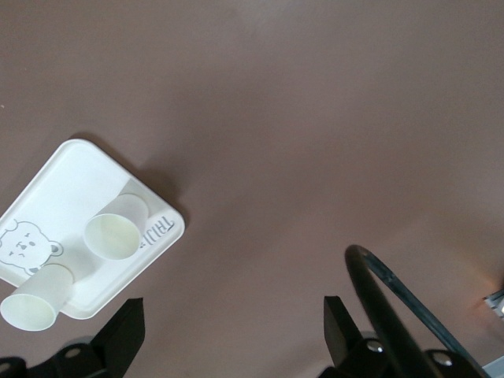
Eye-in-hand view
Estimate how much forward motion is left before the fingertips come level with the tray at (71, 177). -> 29.9 cm
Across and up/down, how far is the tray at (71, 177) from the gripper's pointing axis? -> Left by 26.0 cm, up by 4.5 cm
